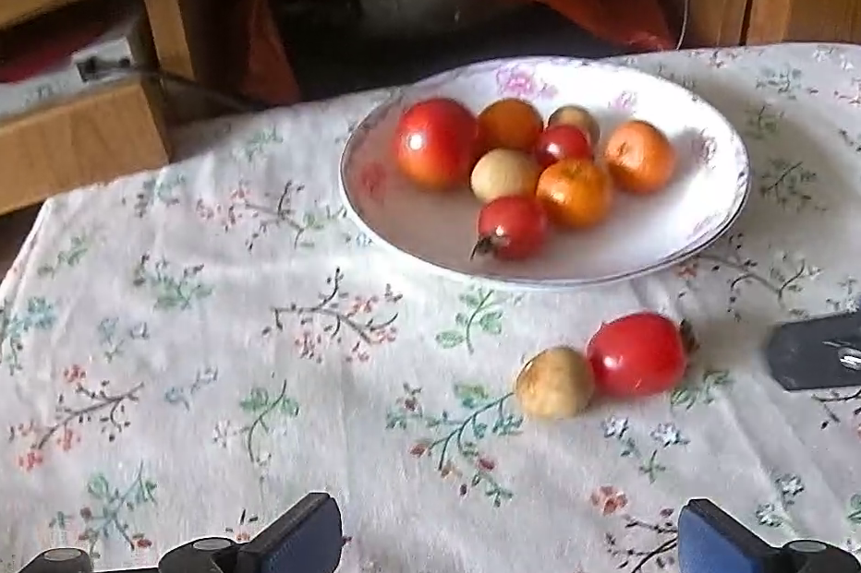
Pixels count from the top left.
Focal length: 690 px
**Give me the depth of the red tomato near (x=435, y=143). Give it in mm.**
296 mm

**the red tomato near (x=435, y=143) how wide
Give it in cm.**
3.8 cm

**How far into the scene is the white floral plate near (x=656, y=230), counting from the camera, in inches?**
11.8 in

